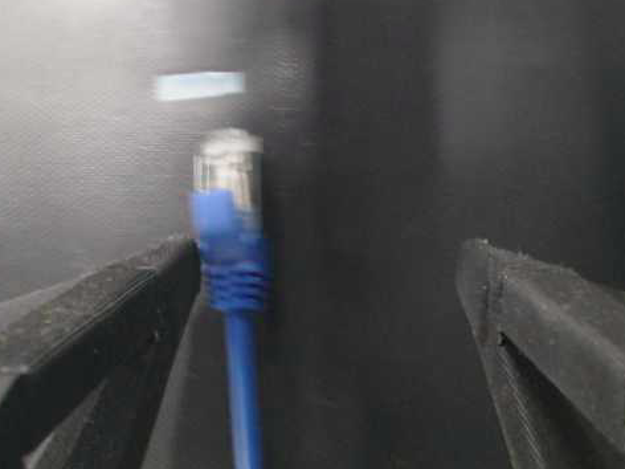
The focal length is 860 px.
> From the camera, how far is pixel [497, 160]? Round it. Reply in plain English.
The estimated depth of pixel [497, 160] from the camera is 6 in.
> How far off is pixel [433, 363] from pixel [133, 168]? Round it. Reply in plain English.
The straight-line distance between pixel [133, 168] and pixel [433, 363] is 3 in.
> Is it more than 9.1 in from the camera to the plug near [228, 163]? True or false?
false
